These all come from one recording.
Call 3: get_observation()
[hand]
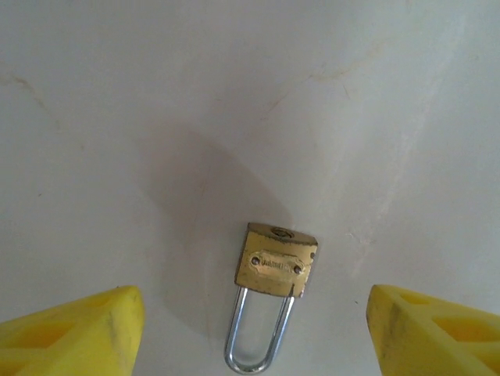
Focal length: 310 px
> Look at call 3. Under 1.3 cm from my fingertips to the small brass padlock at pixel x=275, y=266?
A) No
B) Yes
A)
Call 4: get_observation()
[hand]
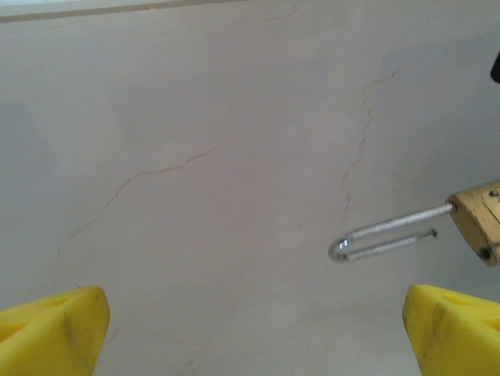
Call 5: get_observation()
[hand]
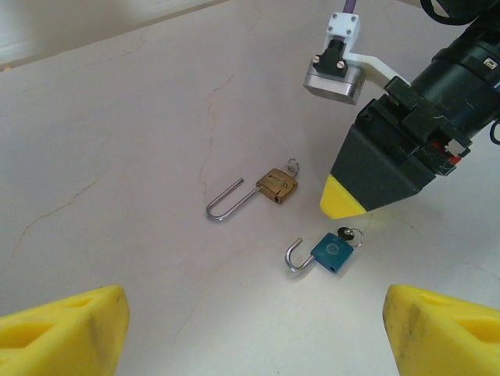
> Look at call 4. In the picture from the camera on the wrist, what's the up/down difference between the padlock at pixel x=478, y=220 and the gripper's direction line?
up by 1.0 cm
